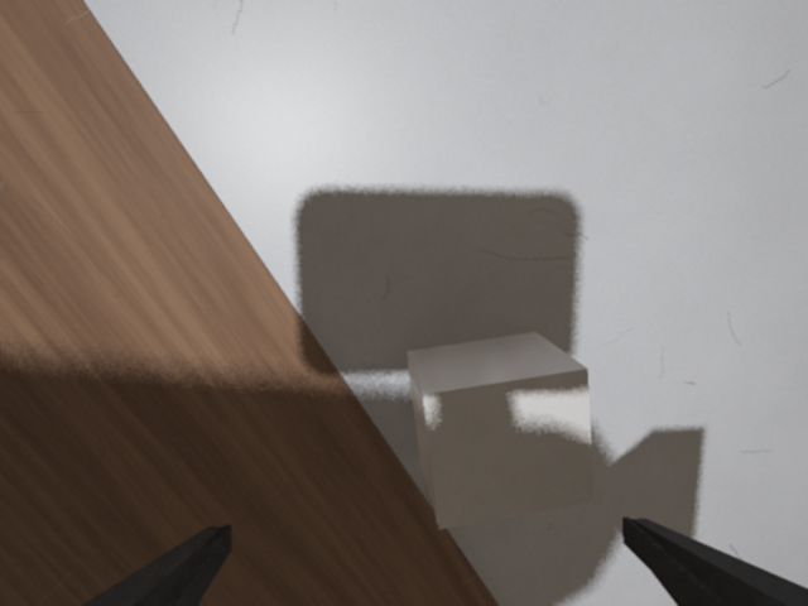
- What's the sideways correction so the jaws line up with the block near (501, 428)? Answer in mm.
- 15 millimetres to the right.
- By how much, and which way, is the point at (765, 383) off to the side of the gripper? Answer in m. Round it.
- 0.10 metres to the right.
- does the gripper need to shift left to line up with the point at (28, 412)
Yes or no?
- Yes.
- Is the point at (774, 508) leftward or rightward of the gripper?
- Right.
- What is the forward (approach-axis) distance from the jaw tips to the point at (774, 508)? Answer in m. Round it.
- 0.04 metres.
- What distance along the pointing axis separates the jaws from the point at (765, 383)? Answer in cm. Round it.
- 3 centimetres.
